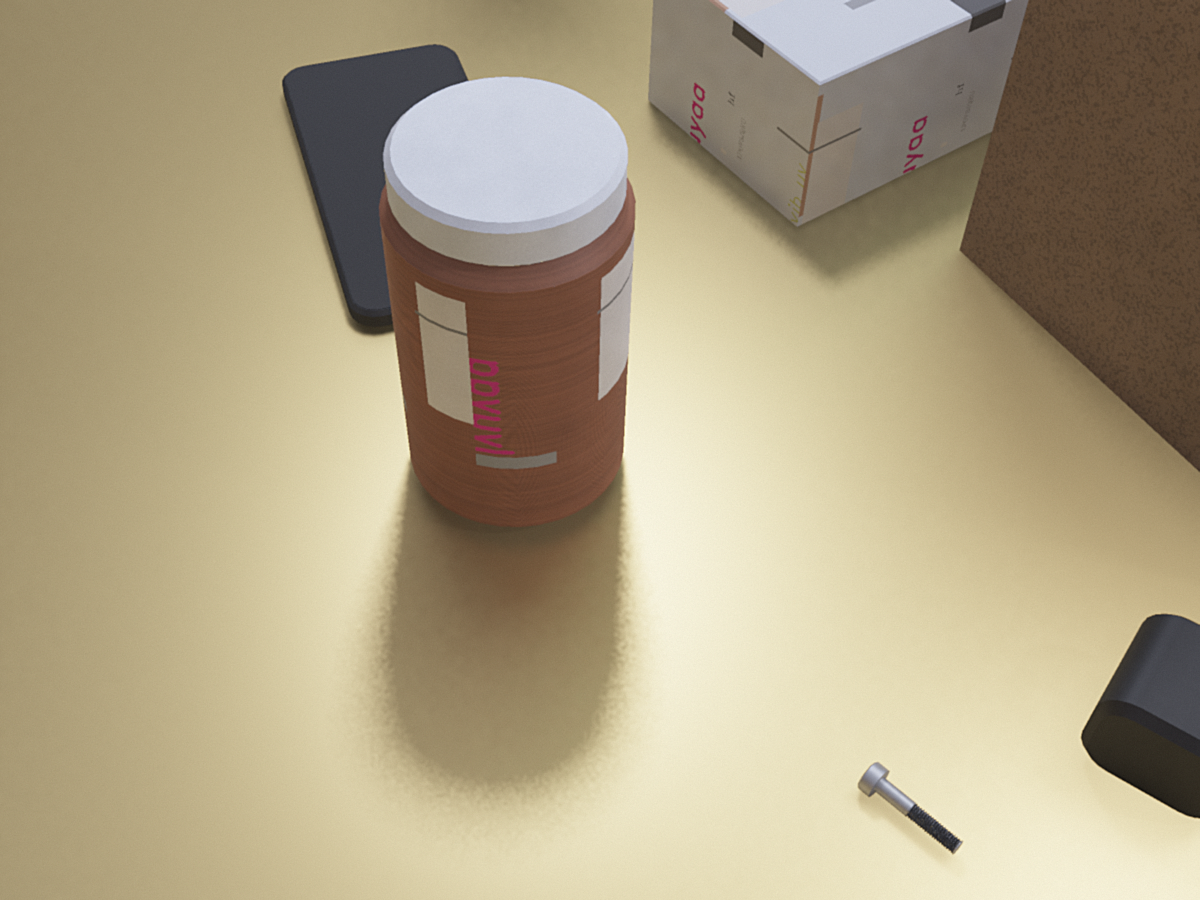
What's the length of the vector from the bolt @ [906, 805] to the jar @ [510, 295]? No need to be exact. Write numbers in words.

eighteen centimetres

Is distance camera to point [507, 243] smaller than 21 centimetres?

no

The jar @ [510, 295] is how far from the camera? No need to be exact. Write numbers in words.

thirty-eight centimetres

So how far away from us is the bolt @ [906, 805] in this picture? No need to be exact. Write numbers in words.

forty centimetres

